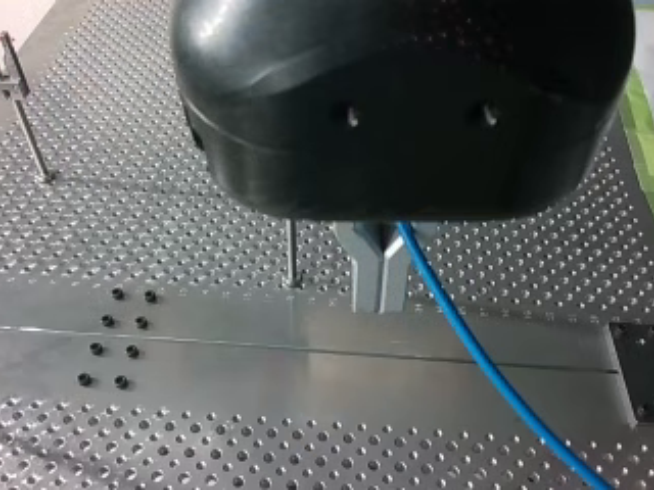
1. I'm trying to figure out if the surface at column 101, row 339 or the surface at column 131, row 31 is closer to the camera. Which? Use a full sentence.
Between the surface at column 101, row 339 and the surface at column 131, row 31, the lens is nearest to the surface at column 101, row 339.
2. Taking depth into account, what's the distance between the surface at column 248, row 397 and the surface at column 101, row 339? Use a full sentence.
The surface at column 248, row 397 and the surface at column 101, row 339 sit about 14.2 centimetres from each other.
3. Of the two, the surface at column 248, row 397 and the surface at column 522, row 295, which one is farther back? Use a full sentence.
Comparing the surface at column 522, row 295 and the surface at column 248, row 397, the more distant object is the surface at column 522, row 295.
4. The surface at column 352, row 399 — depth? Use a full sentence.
From the lens, the surface at column 352, row 399 is about 50.6 centimetres away.
